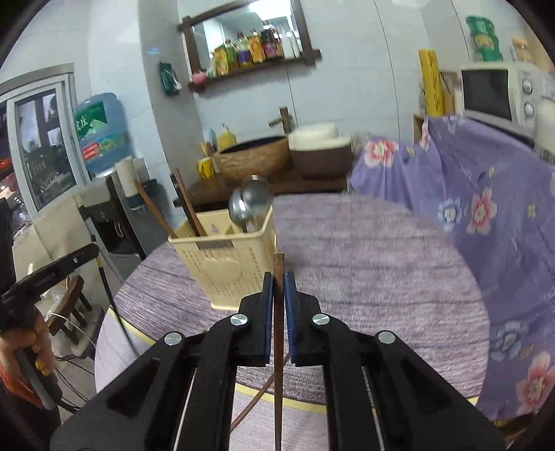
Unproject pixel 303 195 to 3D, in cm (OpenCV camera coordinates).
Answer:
(8.0, -8.7, 66.5)

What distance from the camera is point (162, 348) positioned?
0.174 ft

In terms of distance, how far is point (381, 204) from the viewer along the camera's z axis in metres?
0.515

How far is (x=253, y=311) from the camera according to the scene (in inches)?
3.19

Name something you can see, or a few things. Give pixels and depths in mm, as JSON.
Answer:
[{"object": "caddy", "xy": [222, 264], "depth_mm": 274}, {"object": "brown wooden chopstick", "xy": [278, 312], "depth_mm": 114}]

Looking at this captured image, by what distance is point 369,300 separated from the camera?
0.968 ft

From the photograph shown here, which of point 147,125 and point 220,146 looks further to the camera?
point 220,146

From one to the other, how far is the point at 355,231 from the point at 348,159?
391mm

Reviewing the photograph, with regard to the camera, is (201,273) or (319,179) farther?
(319,179)

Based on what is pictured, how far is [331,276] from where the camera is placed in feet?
1.186

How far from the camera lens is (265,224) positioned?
25.4 cm

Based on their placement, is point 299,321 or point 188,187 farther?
point 188,187

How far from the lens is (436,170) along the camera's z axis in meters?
0.672

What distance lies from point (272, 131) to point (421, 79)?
96.5cm

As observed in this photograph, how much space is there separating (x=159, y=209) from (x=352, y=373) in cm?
121.6

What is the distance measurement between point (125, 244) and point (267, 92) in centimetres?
112.9

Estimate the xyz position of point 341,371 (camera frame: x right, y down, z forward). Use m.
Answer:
(0.018, 0.041, 0.047)

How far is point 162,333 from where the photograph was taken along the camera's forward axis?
306mm
